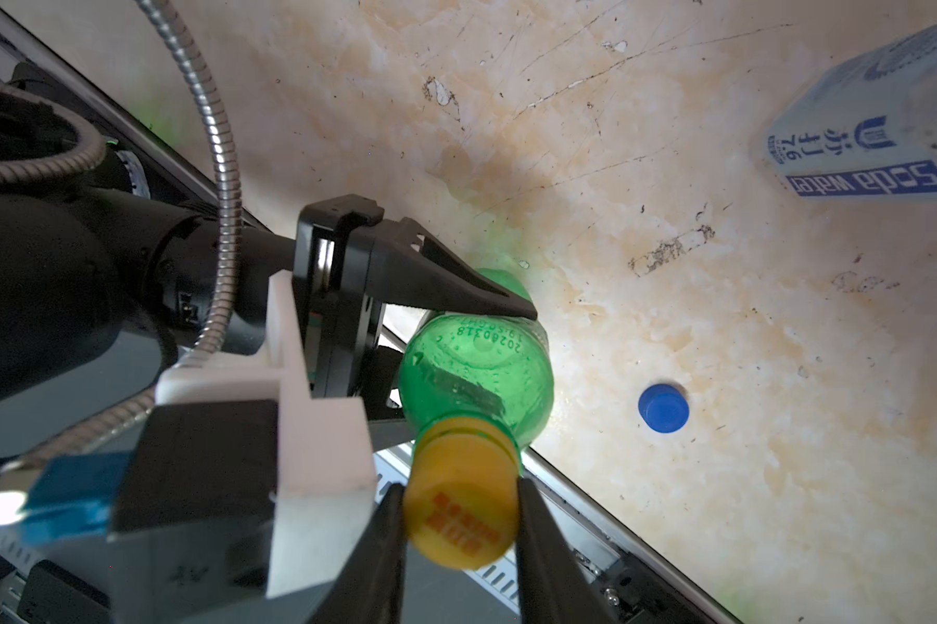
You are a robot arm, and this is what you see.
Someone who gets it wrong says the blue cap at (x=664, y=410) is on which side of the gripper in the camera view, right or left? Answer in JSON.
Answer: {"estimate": "left"}
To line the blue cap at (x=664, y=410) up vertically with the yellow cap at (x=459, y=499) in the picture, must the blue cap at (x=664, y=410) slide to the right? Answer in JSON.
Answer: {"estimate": "no"}
